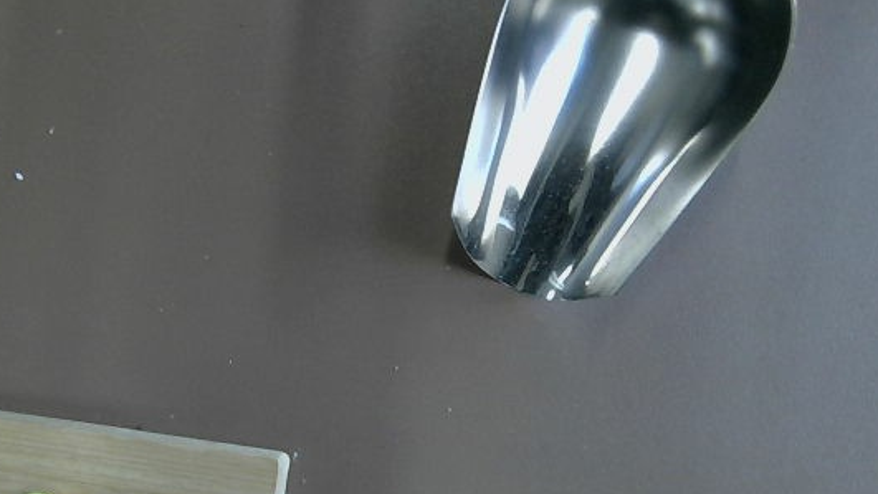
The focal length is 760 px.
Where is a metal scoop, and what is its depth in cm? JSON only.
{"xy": [642, 40], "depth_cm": 28.2}
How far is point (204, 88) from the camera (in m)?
0.317
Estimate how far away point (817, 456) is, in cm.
29.2
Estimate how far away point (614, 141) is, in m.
0.280
